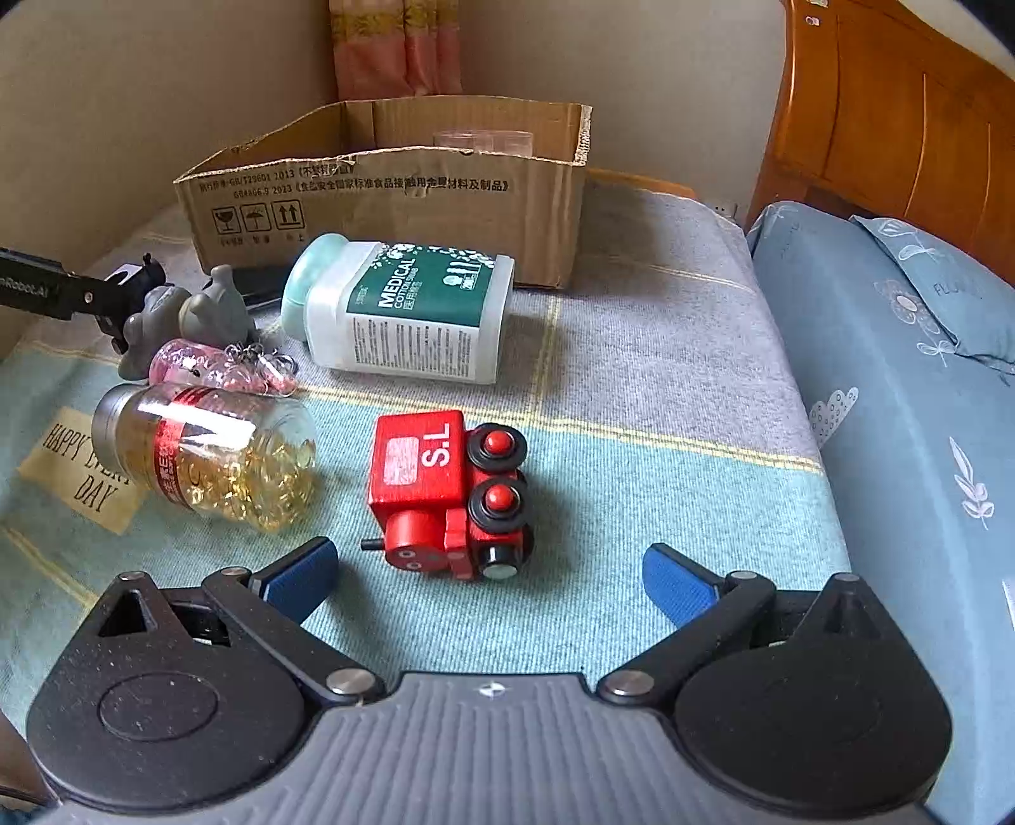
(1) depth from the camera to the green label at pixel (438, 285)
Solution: Approximately 0.187 m.
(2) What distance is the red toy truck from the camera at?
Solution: Around 0.136 m.
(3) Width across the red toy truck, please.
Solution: Roughly 0.048 m.
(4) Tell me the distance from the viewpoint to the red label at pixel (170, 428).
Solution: 0.132 m.
